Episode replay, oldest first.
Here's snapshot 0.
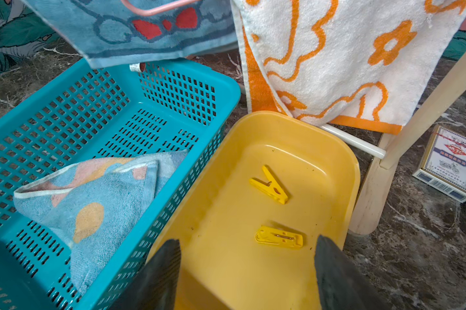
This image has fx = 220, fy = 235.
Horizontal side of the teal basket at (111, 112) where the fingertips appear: right
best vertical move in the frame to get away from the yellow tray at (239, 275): up
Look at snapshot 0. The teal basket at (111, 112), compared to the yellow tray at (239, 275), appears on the left side in the image.
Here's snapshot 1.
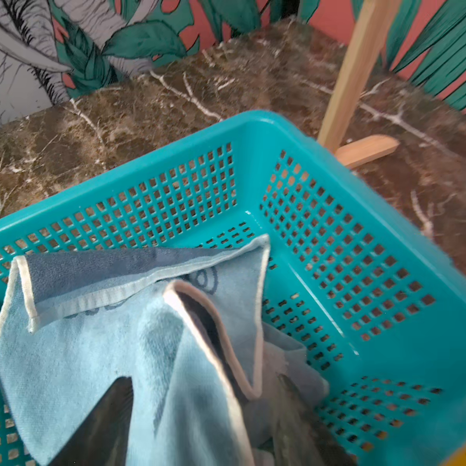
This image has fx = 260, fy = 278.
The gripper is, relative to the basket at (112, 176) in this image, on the right.
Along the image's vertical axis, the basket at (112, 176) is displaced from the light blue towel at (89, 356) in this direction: up.
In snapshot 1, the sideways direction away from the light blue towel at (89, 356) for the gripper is right.
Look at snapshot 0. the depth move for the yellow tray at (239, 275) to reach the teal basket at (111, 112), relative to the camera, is farther
